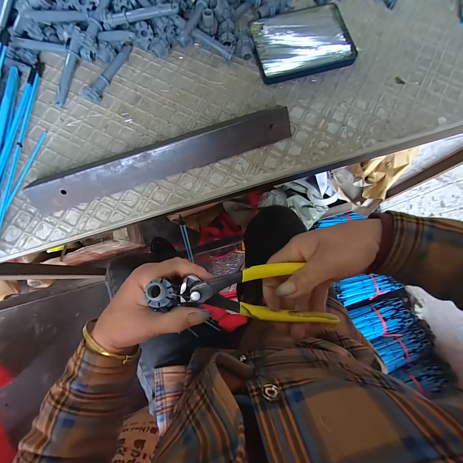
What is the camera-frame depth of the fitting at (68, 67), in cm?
30.6
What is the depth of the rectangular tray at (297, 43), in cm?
32.6
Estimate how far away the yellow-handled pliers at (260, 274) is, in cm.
23.6
